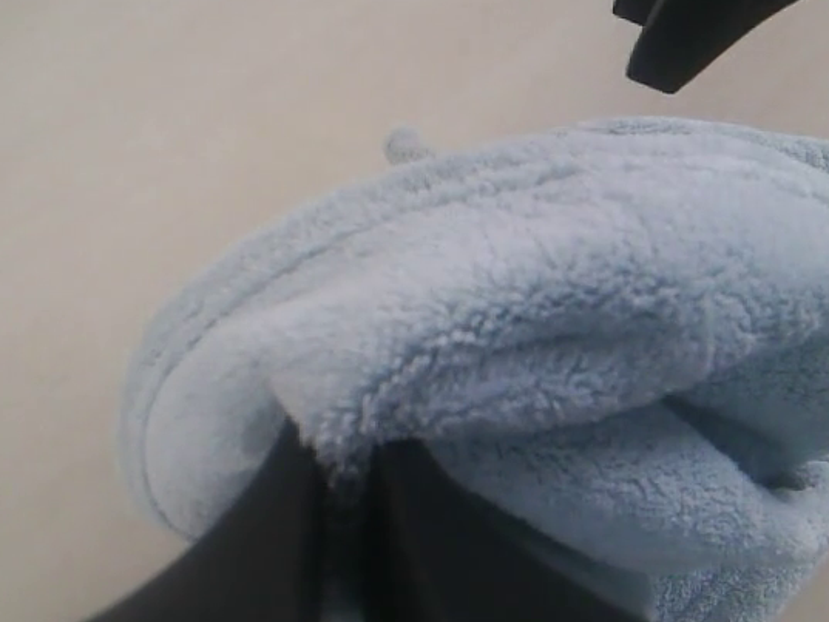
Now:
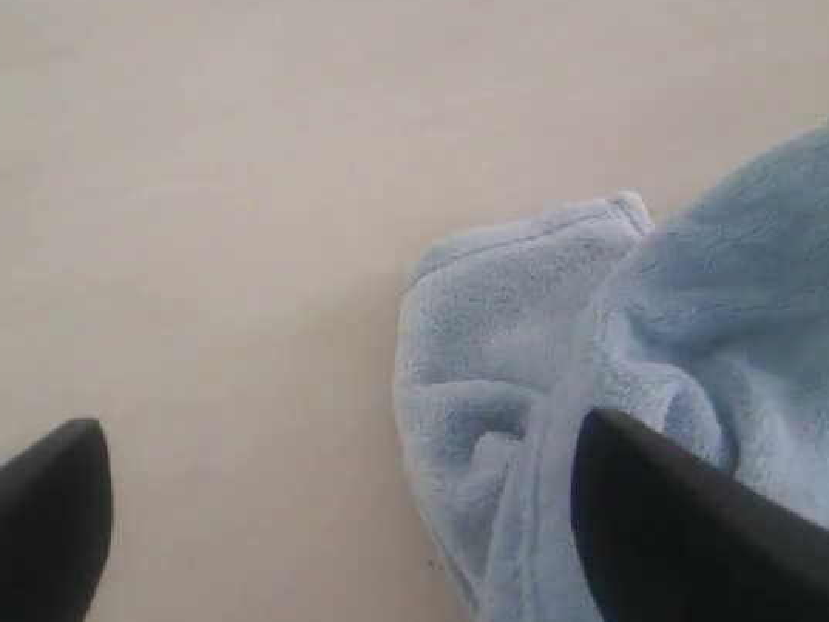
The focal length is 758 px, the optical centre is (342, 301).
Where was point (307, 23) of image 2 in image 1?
[111, 15]
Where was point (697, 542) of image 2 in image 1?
on the gripper
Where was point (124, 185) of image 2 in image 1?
out of view
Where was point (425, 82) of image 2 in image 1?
[247, 43]
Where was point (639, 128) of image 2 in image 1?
[473, 27]
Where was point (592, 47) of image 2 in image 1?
out of view
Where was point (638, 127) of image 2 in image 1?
[471, 26]
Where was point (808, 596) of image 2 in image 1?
on the gripper
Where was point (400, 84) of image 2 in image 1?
[223, 53]
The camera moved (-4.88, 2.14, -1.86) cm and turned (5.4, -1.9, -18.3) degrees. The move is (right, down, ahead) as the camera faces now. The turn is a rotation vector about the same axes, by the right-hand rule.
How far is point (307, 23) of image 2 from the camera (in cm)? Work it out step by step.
Match in image 1: (111, 15)
Lens distortion: small
With the camera's turn undone = (111, 15) rotated by (-5.4, 1.9, 18.3) degrees = (231, 44)
Shift in x = 231 − 307 = -76 px
Pixels from centre = 231 − 342 = -111 px
Depth = (focal length × move right − pixels from centre × move ahead) / shift = (758 × (-4.88) − (-111) × (-1.86)) / (-76) = (-3699.04 − 206.46) / (-76) = -3905.5 / (-76) = 51.4 cm
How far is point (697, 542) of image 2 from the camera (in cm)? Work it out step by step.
Match in image 1: it moves with the camera, so can't triangulate
Estimated depth ≈ 8.7 cm
